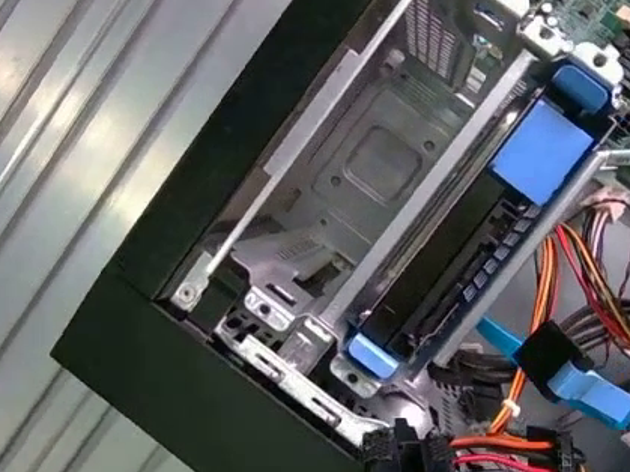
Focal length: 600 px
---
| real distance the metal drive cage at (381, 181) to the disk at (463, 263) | 0.16 m. |
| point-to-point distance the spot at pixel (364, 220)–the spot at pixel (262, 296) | 0.16 m. |
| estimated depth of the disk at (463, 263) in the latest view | 0.19 m. |
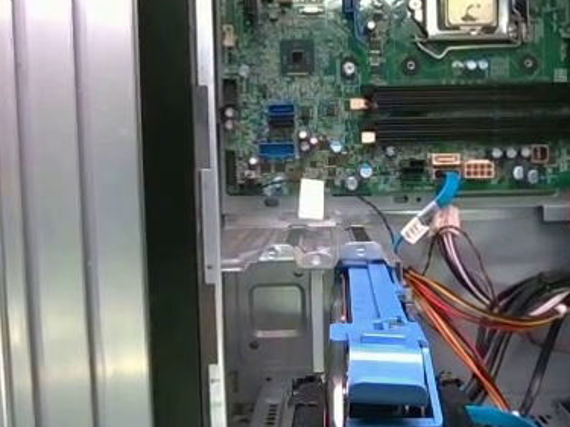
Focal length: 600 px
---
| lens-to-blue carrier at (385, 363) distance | 0.13 m. |
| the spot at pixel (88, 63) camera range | 0.40 m. |
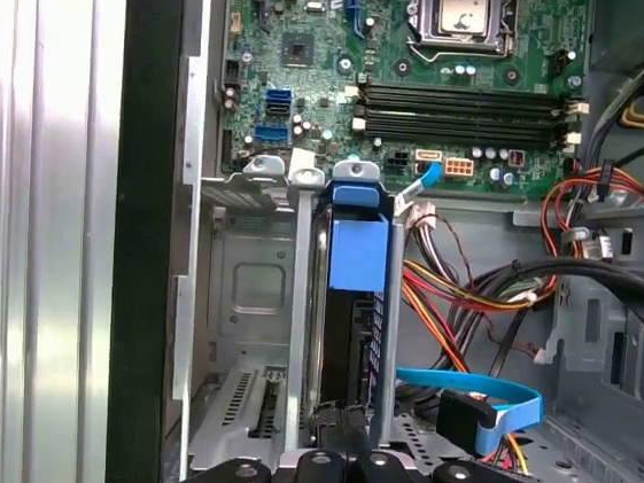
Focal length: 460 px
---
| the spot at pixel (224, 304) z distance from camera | 0.32 m. |
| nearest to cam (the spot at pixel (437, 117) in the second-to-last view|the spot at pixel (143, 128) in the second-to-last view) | The spot at pixel (143, 128) in the second-to-last view. |
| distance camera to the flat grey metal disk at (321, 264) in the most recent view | 0.18 m. |
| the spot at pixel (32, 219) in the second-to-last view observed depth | 0.41 m. |
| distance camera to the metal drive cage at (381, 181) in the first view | 0.35 m. |
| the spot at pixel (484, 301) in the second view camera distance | 0.35 m. |
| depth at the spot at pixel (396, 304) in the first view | 0.20 m. |
